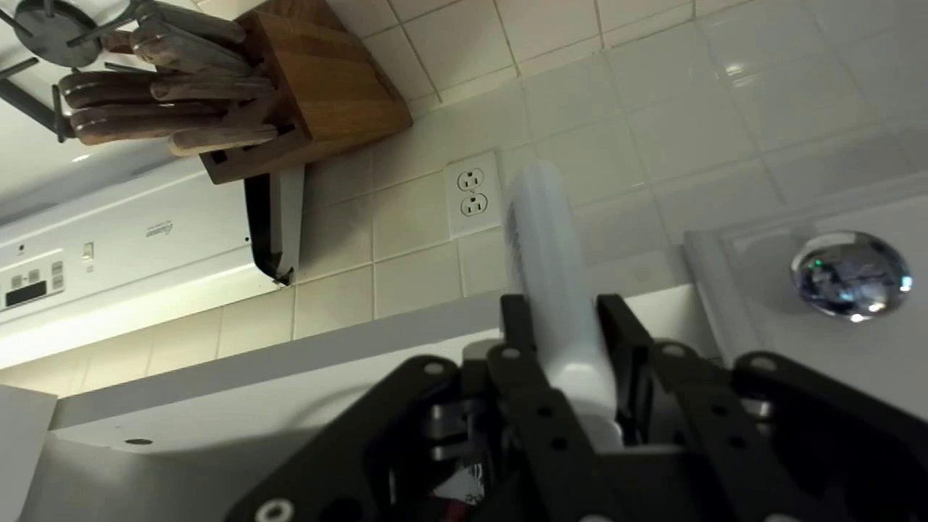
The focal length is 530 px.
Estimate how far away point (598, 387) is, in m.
0.15
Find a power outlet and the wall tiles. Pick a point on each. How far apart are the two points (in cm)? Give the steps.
Power outlet: pixel (473, 193), depth: about 65.6 cm
Wall tiles: pixel (410, 218), depth: about 67.1 cm
Gap in the image plane: about 8.4 cm
Depth gap = 67.1 - 65.6 = 1.5 cm
Distance = sqrt(gap in the image plane^2 + depth gap^2) = sqrt(8.4^2 + 1.5^2) = 8.5 cm
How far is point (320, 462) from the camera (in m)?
0.09
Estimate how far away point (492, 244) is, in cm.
61.8
